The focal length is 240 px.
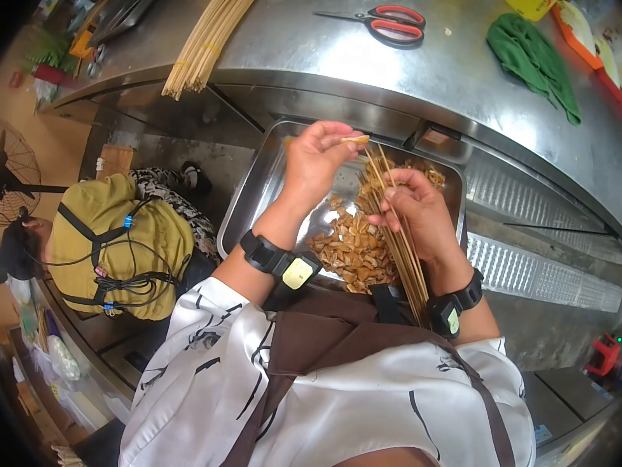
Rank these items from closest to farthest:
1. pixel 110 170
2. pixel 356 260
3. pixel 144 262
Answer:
pixel 356 260, pixel 144 262, pixel 110 170

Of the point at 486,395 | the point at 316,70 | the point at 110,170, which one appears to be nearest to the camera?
the point at 486,395

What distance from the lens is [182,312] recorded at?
0.256 metres

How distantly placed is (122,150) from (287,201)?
104.2cm

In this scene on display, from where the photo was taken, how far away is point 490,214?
0.902 meters

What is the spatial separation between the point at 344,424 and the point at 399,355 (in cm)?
7.4

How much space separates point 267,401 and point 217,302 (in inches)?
6.12

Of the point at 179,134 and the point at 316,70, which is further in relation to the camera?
the point at 179,134

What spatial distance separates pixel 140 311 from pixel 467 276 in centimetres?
76.3

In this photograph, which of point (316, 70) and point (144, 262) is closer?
point (316, 70)

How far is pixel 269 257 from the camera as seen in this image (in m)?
0.279

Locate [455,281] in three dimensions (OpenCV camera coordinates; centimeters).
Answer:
(17.8, 6.1, 25.4)

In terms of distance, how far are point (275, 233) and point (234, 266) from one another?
0.220 ft

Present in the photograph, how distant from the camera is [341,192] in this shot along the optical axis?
0.428 metres

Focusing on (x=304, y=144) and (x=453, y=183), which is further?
(x=453, y=183)

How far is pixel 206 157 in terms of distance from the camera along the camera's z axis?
3.600 ft

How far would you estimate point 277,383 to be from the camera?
15.8 cm

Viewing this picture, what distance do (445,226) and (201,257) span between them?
2.003ft

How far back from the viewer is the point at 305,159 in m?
0.271

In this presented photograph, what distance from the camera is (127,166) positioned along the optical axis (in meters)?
0.788

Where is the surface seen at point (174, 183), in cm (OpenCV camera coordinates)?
(-57.1, -20.0, 86.2)

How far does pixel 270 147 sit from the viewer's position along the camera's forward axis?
1.411 ft

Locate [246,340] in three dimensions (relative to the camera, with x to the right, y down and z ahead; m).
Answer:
(-0.055, 0.091, 0.185)
